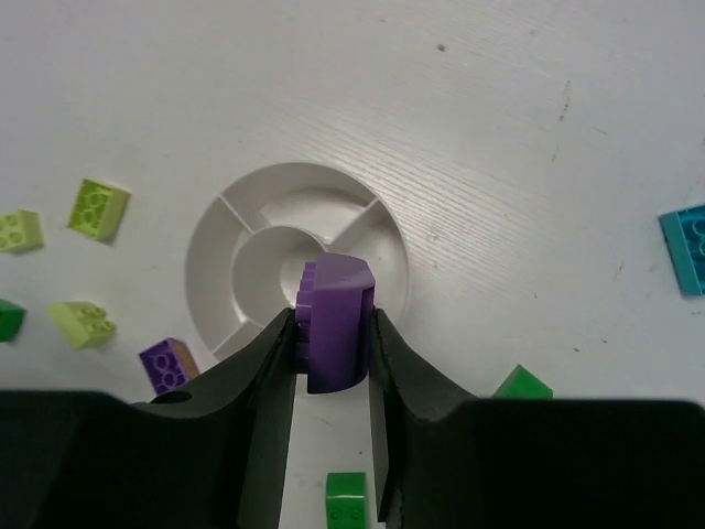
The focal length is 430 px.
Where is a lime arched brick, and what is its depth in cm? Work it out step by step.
Position in the image: (99, 206)
Endpoints: (89, 236), (107, 184)
Size in the image = sqrt((107 - 89)^2 + (236 - 184)^2) = 55 px
Real size: about 4.9 cm
Distance from the camera = focal length * real size / size in the image = 430 * 4.9 / 55 = 38.3 cm
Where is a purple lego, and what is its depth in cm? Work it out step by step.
Position in the image: (167, 360)
Endpoints: (148, 374), (189, 353)
Size in the image = sqrt((189 - 148)^2 + (374 - 353)^2) = 46 px
Real size: about 3.7 cm
Distance from the camera = focal length * real size / size in the image = 430 * 3.7 / 46 = 34.6 cm
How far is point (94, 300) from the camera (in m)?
0.392
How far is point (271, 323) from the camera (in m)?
0.127
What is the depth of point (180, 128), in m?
0.384
